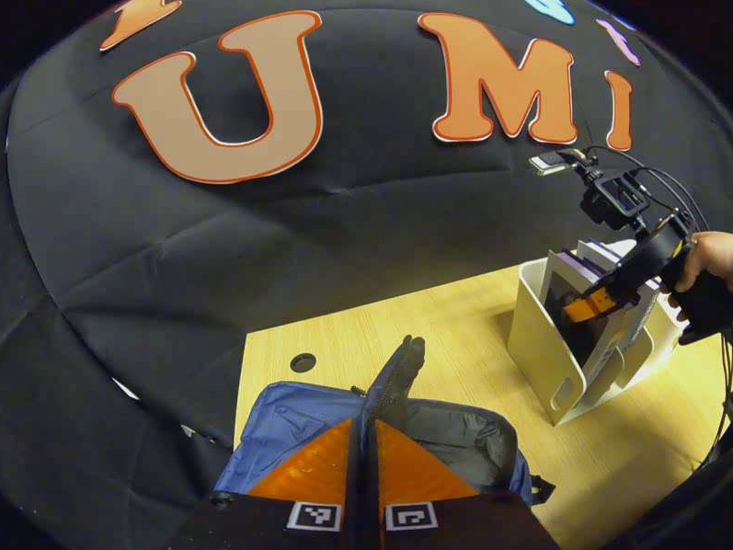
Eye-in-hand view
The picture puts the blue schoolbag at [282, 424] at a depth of 346 mm.
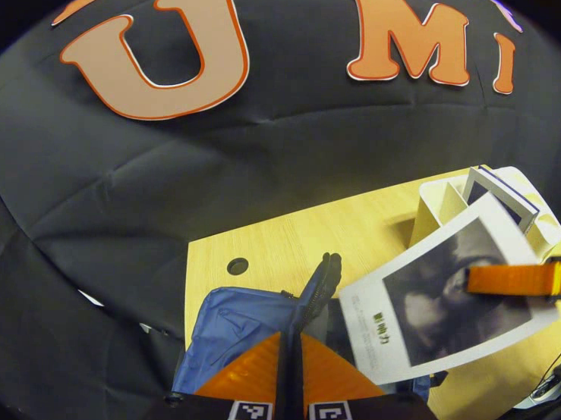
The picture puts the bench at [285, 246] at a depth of 626 mm.
